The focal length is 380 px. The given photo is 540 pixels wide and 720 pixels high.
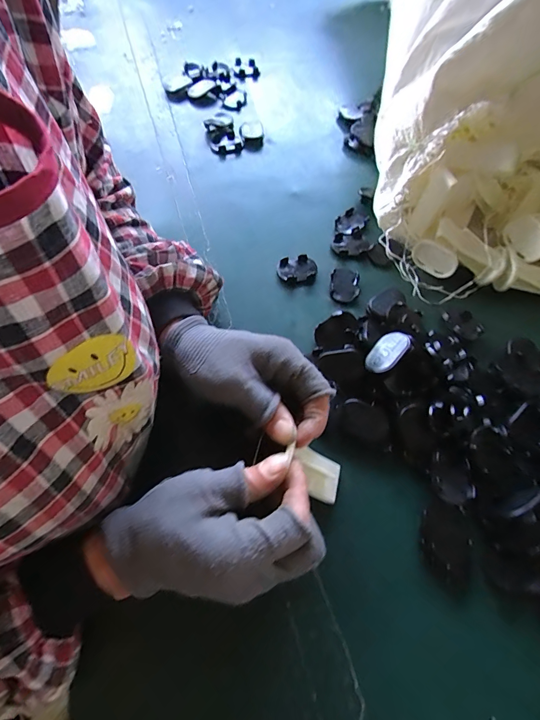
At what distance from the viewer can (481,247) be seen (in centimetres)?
40.0

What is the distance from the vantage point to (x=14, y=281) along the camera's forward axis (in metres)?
0.12

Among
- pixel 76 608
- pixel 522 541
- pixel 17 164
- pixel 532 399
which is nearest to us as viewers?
pixel 17 164

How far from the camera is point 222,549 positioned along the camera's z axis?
204 mm

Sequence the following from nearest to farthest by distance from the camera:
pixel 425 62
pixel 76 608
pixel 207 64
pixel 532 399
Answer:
pixel 76 608 < pixel 532 399 < pixel 425 62 < pixel 207 64

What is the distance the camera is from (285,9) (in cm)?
78.8

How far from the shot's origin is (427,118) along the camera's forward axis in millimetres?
369

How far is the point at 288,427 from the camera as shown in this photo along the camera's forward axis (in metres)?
0.25

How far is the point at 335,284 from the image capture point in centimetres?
40.2

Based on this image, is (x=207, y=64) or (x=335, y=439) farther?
(x=207, y=64)

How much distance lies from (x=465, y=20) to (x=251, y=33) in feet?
1.53

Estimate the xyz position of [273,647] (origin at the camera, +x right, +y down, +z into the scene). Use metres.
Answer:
(0.002, 0.193, 0.256)

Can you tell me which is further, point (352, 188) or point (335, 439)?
point (352, 188)

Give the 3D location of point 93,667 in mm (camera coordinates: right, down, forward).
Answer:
(-112, 195, 241)

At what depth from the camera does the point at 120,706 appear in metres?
0.24

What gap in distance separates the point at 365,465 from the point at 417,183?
29.8 centimetres

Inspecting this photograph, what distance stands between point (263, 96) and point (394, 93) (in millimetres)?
266

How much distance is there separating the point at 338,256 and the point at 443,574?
30.9 cm

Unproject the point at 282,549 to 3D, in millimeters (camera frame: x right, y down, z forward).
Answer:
(7, 104, 209)

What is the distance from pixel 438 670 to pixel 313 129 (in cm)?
61.5

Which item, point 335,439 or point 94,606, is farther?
point 335,439

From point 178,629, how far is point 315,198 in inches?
17.63

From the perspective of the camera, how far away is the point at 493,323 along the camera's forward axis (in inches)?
15.35
